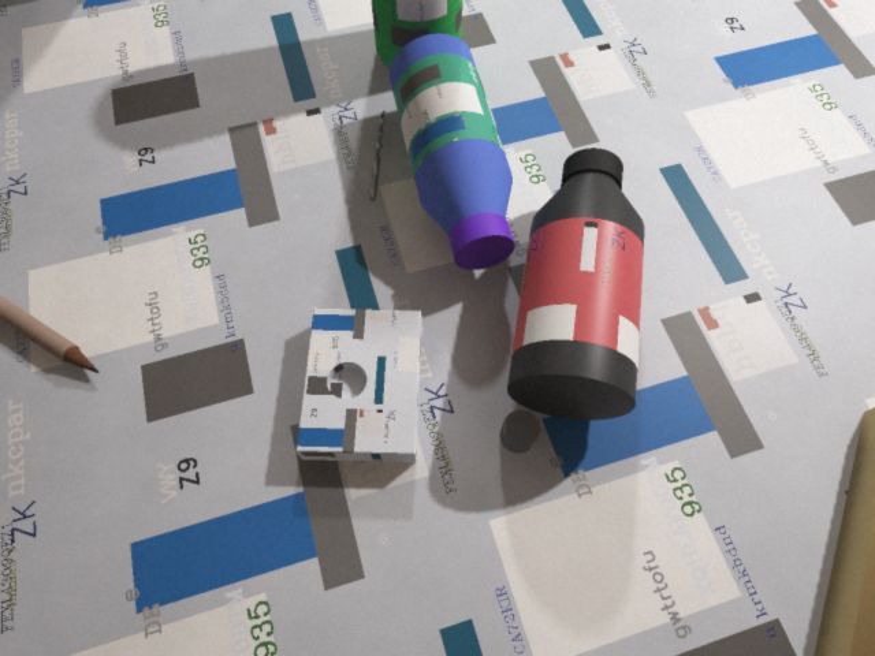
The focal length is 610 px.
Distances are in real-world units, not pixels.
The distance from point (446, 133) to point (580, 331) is 4.8 inches.
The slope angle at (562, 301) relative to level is 24 degrees.
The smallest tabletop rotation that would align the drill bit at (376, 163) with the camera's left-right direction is 87 degrees.
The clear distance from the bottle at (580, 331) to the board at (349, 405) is 1.6 inches.
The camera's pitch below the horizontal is 65 degrees.
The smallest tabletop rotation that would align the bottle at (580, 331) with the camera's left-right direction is 79 degrees.
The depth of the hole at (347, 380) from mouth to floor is 0.3 inches.
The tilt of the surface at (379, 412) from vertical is 90 degrees.
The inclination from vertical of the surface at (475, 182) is 65 degrees.
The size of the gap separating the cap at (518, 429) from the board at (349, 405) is 1.5 inches.
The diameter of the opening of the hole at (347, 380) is 0.7 inches.
